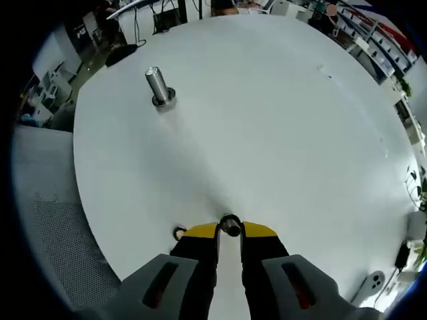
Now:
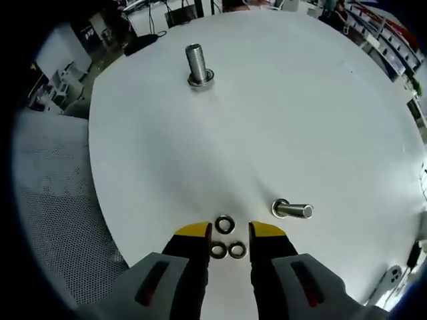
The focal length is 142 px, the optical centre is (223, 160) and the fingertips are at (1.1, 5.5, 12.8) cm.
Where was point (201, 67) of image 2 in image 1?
[161, 88]
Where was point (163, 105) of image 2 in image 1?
[133, 123]
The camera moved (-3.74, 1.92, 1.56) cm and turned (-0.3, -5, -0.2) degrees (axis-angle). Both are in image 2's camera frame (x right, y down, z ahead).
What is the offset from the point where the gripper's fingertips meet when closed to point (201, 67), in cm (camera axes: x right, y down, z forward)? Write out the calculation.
Match in image 1: (161, 88)
Lens distortion: too large to triangulate
Depth ≈ 13.9 cm
Right of the camera ≈ -2.7 cm
Down from the camera ≈ -11.1 cm
Offset = (right, down, depth) - fingertips = (-2.7, -11.1, 13.9) - (1.1, 5.5, 12.8) = (-3.8, -16.6, 1.1) cm
Between the fingers? no
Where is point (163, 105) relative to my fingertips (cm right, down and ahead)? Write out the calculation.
Match in image 1: (133, 123)
Lens distortion: significant, but it mostly cancels in the depth
Without the rotation = (133, 123) rotated by (0.3, 5, 0.2) degrees = (150, 124)
Disparity in y = 124 - 105 = 19 px
Pixels from centre = 124 - 160 = -36 px
Depth = (focal length · move down - pixels from centre · move ahead) / disparity = (142 · 1.92 - (-36) · 1.56) / 19 = (272.64 - (-56.16)) / 19 = 328.8 / 19 = 17.3 cm
Right of the camera ≈ -8.3 cm
Down from the camera ≈ -7.7 cm
Offset = (right, down, depth) - fingertips = (-8.3, -7.7, 17.3) - (1.1, 5.5, 12.8) = (-9.4, -13.2, 4.5) cm
Between the fingers? no
